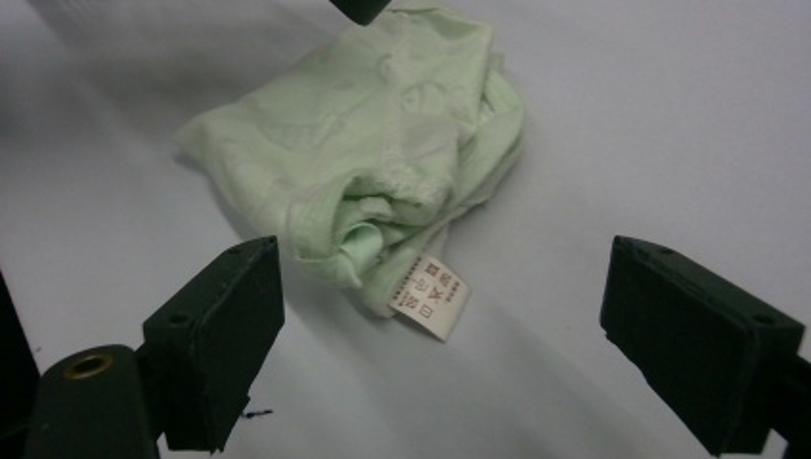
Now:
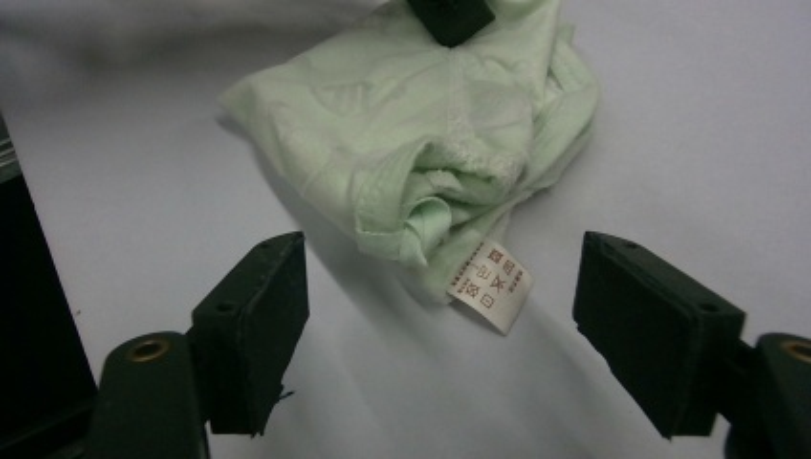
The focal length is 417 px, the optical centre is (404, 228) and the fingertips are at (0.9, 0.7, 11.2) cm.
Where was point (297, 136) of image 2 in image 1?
[242, 170]
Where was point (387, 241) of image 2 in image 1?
[323, 267]
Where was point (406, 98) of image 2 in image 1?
[345, 131]
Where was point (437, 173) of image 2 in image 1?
[368, 200]
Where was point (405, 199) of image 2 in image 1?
[337, 227]
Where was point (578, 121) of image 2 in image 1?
[505, 141]
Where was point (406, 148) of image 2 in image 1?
[335, 181]
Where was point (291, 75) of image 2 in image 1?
[240, 113]
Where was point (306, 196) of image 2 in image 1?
[254, 225]
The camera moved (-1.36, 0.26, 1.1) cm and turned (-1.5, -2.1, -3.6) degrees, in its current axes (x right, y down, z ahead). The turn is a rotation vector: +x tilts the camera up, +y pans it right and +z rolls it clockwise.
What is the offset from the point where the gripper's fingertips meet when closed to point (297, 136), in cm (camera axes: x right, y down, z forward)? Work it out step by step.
In image 1: (242, 170)
Lens distortion: small
Corrected for the turn = (242, 170) rotated by (1.5, 2.1, 3.6) degrees = (263, 150)
Parallax in x = 263 - 297 = -34 px
Pixels from centre = 263 - 404 = -141 px
Depth = (focal length × move right - pixels from centre × move ahead) / parallax = (417 × (-1.36) - (-141) × 1.1) / (-34) = (-567.12 - (-155.1)) / (-34) = -412.02 / (-34) = 12.1 cm
Right of the camera = (x - centre x) × depth / focal length = (297 - 404) × 12.1 / 417 = -3.1 cm
Down from the camera = (y - centre y) × depth / focal length = (136 - 228) × 12.1 / 417 = -2.7 cm
From the fingertips = (right, down, depth) - fingertips = (-3.1, -2.7, 12.1) - (0.9, 0.7, 11.2) = (-4.0, -3.4, 0.9) cm
If I closed now, would that point be between the fingertips? no
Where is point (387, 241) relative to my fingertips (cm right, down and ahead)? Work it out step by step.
In image 1: (323, 267)
Lens distortion: small
Corrected for the turn = (323, 267) rotated by (1.5, 2.1, 3.6) degrees = (337, 251)
Parallax in x = 337 - 387 = -50 px
Pixels from centre = 337 - 404 = -67 px
Depth = (focal length × move right - pixels from centre × move ahead) / parallax = (417 × (-1.36) - (-67) × 1.1) / (-50) = (-567.12 - (-73.7)) / (-50) = -493.42 / (-50) = 9.9 cm
Right of the camera = (x - centre x) × depth / focal length = (387 - 404) × 9.9 / 417 = -0.4 cm
Down from the camera = (y - centre y) × depth / focal length = (241 - 228) × 9.9 / 417 = 0.3 cm
From the fingertips = (right, down, depth) - fingertips = (-0.4, 0.3, 9.9) - (0.9, 0.7, 11.2) = (-1.3, -0.4, -1.3) cm
If I closed now, would that point be between the fingertips? yes
